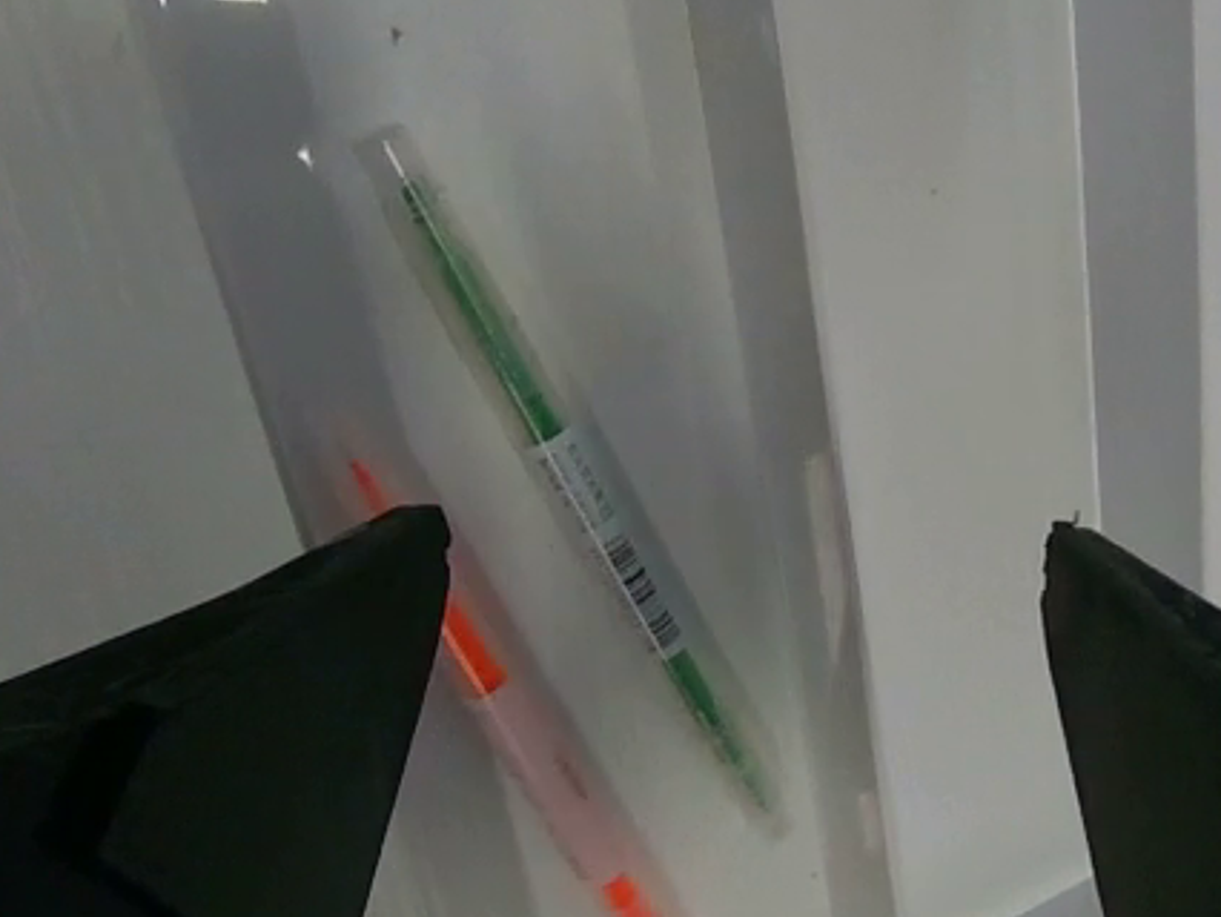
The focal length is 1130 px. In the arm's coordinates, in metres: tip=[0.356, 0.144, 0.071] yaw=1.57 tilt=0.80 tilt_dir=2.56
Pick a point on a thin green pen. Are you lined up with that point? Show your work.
Thin green pen: pixel (568, 479)
Where the gripper would land if lowered straight down: (597, 449)
Error right in the picture ≈ -0.005 m
Error up in the picture ≈ -0.005 m
Picture right, in the arm's axes = (cos(yaw), sin(yaw)) = (cos(1.57), sin(1.57)) = (0.001, 1.000)
Picture up, in the arm's axes = (-sin(yaw), cos(yaw)) = (-1.000, 0.001)
Move = error right × picture right + error up × picture up = -0.005 × (0.001, 1.000) + (-0.005) × (-1.000, 0.001) = (0.005, -0.005) m
Target = tip + move = (0.356, 0.144) + (0.005, -0.005) = (0.361, 0.139) m
Distance to move = √(0.005² + (-0.005)²) = 0.007 m
Lined up (within 0.02 m)? 0.007 < 0.02, so yes
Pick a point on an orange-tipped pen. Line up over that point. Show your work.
Orange-tipped pen: pixel (540, 766)
Where the gripper would land if lowered straight down: (597, 449)
Error right in the picture ≈ -0.012 m
Error up in the picture ≈ -0.059 m
Picture right, in the arm's axes = (cos(yaw), sin(yaw)) = (cos(1.57), sin(1.57)) = (0.001, 1.000)
Picture up, in the arm's axes = (-sin(yaw), cos(yaw)) = (-1.000, 0.001)
Move = error right × picture right + error up × picture up = -0.012 × (0.001, 1.000) + (-0.059) × (-1.000, 0.001) = (0.059, -0.012) m
Target = tip + move = (0.356, 0.144) + (0.059, -0.012) = (0.415, 0.132) m
Distance to move = √(0.059² + (-0.012)²) = 0.060 m
Lined up before moving (within 0.02 m)? 0.060 ≥ 0.02, so no
